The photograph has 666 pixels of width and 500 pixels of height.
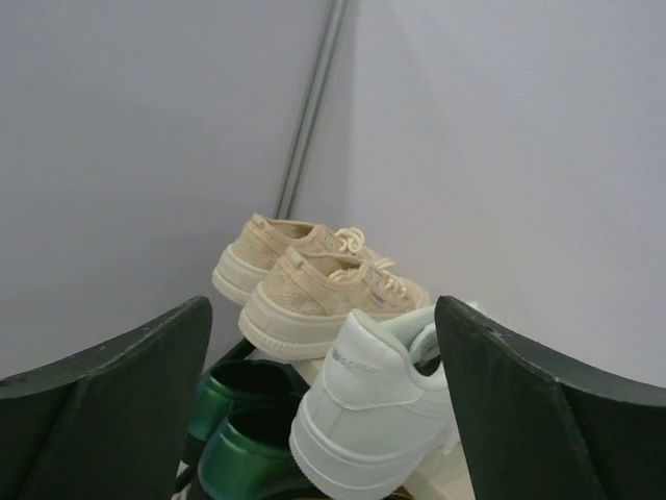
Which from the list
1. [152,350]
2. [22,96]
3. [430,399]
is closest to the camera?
[152,350]

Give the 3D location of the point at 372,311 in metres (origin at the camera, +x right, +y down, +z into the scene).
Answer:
(0.038, 0.057, 0.398)

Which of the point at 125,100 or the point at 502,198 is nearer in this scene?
the point at 502,198

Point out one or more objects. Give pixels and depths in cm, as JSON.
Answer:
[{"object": "chunky white sneaker", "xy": [375, 417], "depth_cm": 23.0}, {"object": "beige sneakers", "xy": [312, 286], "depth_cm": 35.0}]

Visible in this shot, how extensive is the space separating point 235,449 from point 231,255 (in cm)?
18.9

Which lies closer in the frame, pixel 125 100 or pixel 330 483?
pixel 330 483

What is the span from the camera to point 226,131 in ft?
2.202

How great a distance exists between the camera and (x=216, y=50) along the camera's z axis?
24.05 inches

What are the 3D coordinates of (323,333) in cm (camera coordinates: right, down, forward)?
(-0.9, 7.2, 36.5)

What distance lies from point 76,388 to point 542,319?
487 mm

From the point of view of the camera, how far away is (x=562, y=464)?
7.1 cm

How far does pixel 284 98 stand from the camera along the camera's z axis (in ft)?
2.333

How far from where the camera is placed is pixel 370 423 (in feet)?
0.759

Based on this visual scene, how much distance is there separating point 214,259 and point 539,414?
726 mm

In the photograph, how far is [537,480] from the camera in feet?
0.259

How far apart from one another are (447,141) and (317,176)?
27.0cm

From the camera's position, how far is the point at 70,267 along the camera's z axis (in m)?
0.607

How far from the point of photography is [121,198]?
2.003 ft
